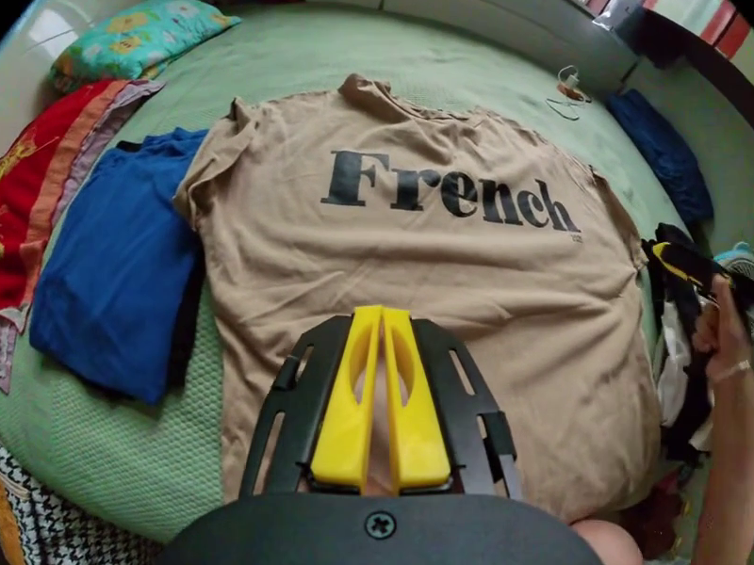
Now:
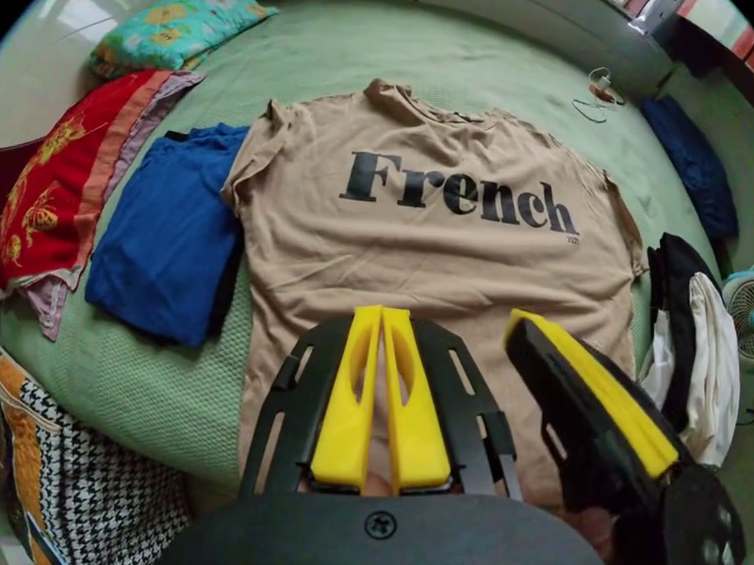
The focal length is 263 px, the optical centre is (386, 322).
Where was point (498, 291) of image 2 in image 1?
[513, 301]
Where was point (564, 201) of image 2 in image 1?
[560, 199]
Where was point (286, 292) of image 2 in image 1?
[263, 325]
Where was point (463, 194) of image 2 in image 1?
[462, 194]
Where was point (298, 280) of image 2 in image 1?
[277, 307]
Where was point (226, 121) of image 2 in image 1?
[184, 126]
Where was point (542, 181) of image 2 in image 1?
[537, 178]
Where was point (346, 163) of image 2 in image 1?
[325, 163]
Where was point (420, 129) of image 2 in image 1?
[406, 125]
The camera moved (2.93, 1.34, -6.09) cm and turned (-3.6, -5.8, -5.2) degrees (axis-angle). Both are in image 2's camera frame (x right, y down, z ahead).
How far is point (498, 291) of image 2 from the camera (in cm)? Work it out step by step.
In image 1: (513, 301)
Lens distortion: too large to triangulate
Depth by eye ≈ 31.2 cm
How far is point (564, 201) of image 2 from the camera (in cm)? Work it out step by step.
In image 1: (560, 199)
Lens distortion: too large to triangulate
Depth by eye ≈ 36.7 cm
